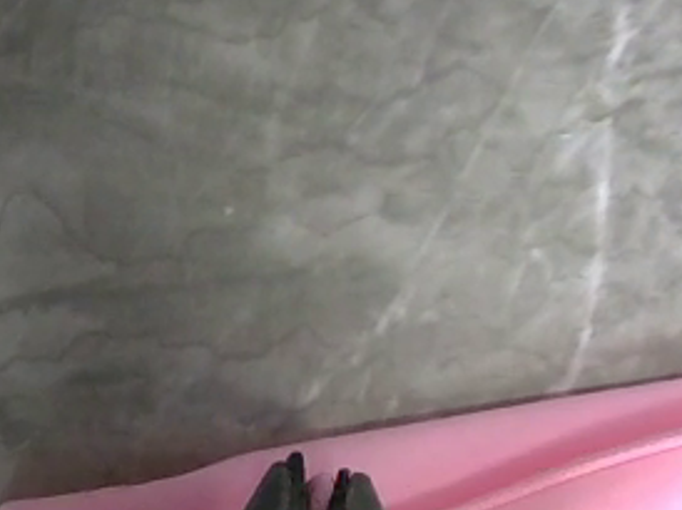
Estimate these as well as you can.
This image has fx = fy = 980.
What's the depth of the surface at (284, 215) in this frame, in centimetres? Round it.
=> 16 centimeters.
how about the surface at (16, 113), is it farther than 28 centimeters from the camera
=> Nope.
What's the z-distance of the surface at (150, 436) from the camera, in centimetres? Round it.
=> 16 centimeters.
Quick one: depth of the surface at (464, 210), in centimetres? Round it.
=> 18 centimeters.
Checking: how far is the surface at (464, 210) from the surface at (284, 215), in centimetres? Round it.
=> 3 centimeters.
Need depth of the surface at (556, 113) from the camera. Report lengths in centimetres. Round it.
=> 18 centimeters.
